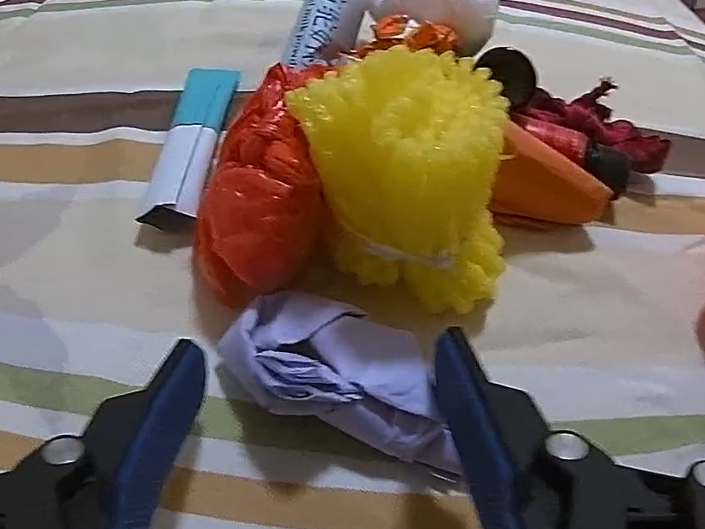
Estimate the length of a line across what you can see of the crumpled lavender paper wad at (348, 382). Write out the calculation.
Actual span ~ 2.8 cm
Endpoints: (332, 426), (372, 321)
Apparent span = sqrt((372 - 332)**2 + (426 - 321)**2) = 112 px
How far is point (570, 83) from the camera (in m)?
0.237
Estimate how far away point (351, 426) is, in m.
0.119
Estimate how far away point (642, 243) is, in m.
0.170
